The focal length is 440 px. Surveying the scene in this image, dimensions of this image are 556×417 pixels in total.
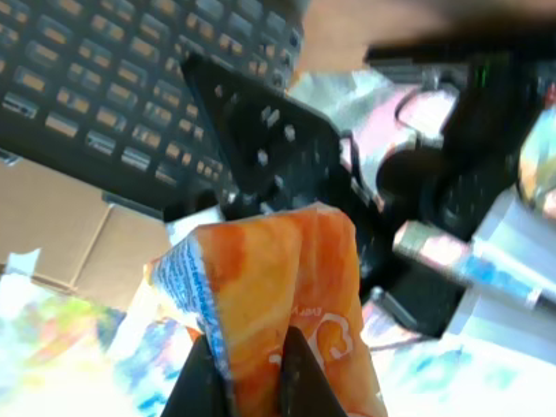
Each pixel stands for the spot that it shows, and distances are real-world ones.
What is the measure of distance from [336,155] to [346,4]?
249mm

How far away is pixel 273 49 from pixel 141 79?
142 mm

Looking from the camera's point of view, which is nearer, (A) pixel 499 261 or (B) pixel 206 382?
(B) pixel 206 382

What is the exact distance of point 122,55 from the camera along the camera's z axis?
1.227ft

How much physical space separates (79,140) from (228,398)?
0.350 metres

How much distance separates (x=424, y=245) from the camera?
1.168 ft

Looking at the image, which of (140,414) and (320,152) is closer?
(320,152)

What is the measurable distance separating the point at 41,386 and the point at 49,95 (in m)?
0.788

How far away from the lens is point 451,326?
14.97 inches

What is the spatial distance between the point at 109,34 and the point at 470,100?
0.306 meters

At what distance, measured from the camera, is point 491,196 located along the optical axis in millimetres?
349

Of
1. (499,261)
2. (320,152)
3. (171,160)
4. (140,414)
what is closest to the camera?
(320,152)

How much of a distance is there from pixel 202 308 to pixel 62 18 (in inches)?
13.93

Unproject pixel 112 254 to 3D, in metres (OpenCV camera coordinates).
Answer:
(-0.333, 0.094, 0.869)

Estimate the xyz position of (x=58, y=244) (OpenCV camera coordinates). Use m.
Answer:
(-0.425, 0.069, 0.822)

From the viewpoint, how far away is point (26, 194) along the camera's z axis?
77.2cm

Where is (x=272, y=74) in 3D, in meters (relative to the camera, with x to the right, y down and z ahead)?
(-0.006, -0.139, 0.458)

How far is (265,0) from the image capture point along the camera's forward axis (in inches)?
17.15

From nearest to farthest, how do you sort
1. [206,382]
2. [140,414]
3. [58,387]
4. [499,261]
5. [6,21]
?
[206,382], [6,21], [499,261], [58,387], [140,414]

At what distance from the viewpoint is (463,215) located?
0.345 metres

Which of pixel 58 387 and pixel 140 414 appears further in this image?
pixel 140 414

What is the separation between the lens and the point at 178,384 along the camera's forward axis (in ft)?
0.219

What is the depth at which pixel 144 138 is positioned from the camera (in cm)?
40.4
